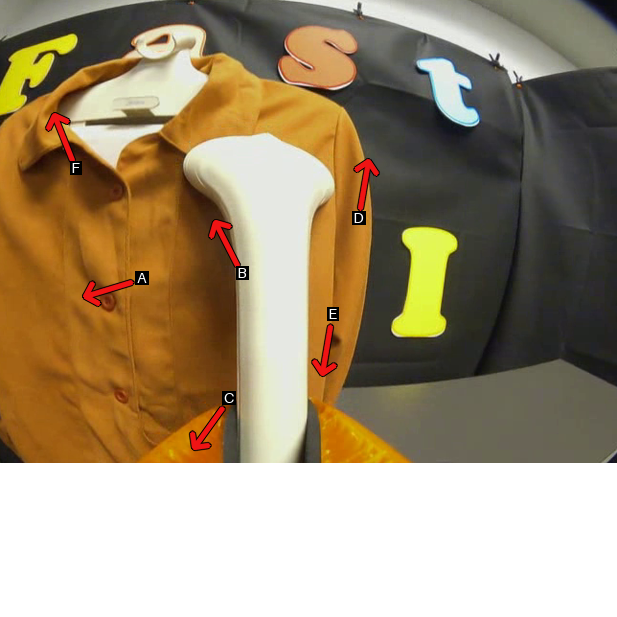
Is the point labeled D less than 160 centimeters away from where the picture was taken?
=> Yes.
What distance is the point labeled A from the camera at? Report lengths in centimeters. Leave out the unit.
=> 19.8
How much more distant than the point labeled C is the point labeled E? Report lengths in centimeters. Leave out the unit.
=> 14.2
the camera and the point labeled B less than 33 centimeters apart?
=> Yes.
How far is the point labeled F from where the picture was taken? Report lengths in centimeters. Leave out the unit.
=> 19.5
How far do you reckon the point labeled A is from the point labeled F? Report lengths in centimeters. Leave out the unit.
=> 19.3
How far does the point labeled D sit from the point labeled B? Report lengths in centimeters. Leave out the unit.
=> 55.8
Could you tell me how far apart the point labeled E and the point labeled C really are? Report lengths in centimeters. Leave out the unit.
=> 15.7
